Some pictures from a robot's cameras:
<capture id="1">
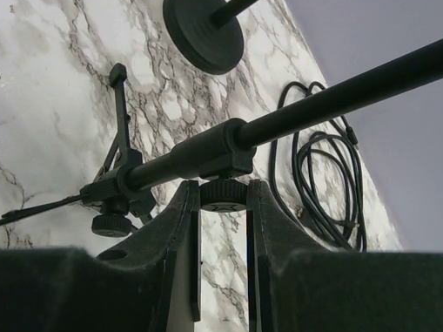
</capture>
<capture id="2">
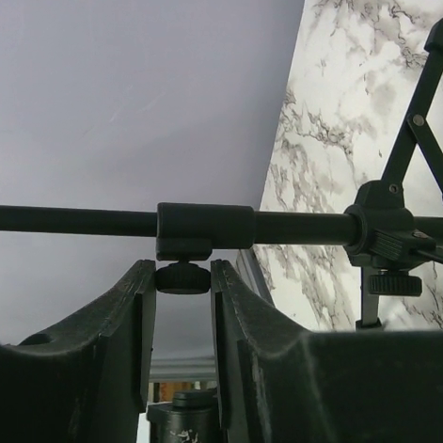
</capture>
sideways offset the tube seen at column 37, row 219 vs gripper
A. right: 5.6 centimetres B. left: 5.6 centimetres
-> B
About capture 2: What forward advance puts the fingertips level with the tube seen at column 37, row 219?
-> 1.0 centimetres
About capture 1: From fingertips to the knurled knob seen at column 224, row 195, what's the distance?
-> 1.8 centimetres
